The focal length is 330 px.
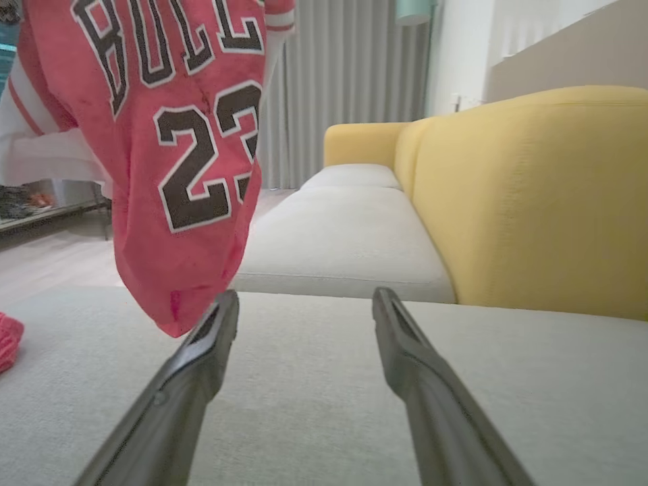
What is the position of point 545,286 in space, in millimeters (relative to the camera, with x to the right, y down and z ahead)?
(338, 67, 535)

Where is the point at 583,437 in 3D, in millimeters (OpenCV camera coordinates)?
(203, 153, 269)

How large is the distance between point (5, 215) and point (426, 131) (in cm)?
241.2

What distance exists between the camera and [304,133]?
10.951ft

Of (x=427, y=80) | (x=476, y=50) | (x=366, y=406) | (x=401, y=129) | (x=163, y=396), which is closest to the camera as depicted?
(x=163, y=396)

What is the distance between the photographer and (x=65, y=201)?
6.972 ft

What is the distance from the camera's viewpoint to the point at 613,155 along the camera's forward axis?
460 mm

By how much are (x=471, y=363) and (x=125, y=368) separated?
35.5cm

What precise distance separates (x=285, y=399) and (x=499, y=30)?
1.70m

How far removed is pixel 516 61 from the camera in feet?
4.14

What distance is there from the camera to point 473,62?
1.66m

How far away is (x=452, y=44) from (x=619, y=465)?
2.40 m

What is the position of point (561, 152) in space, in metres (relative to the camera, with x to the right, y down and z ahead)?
(0.324, -0.123, 0.474)

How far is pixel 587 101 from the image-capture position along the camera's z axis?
1.563 ft

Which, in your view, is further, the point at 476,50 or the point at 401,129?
the point at 401,129

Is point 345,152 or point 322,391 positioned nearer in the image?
point 322,391

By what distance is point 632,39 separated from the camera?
0.68m

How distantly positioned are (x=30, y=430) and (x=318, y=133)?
331.0 cm

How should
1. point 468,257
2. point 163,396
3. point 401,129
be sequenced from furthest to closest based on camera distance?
point 401,129 → point 468,257 → point 163,396

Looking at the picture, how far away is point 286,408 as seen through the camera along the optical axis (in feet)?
0.94

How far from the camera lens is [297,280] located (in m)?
0.65

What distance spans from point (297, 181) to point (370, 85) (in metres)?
1.14

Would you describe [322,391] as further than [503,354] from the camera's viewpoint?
No
